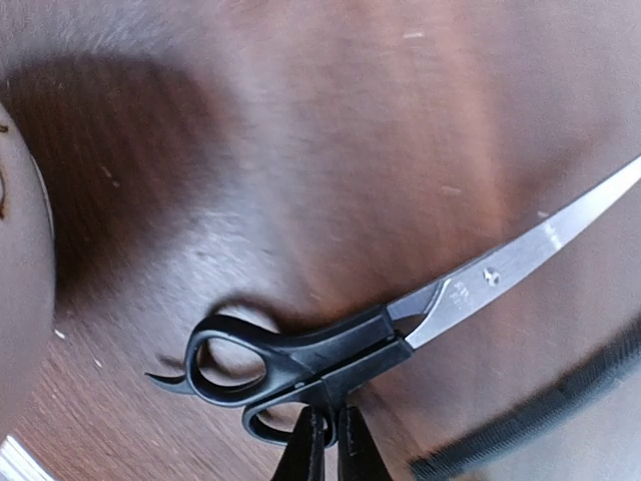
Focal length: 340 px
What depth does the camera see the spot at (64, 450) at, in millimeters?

129 mm.

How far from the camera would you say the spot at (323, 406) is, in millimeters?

87 mm.

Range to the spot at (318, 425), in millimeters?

81 mm.

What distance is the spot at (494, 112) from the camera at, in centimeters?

6.8 cm.

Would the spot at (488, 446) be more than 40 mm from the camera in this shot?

Yes.

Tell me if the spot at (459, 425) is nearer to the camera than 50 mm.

No.

